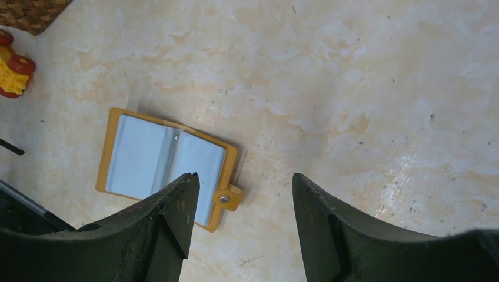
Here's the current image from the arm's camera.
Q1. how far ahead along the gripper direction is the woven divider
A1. 9.9 inches

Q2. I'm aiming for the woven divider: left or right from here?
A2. Left

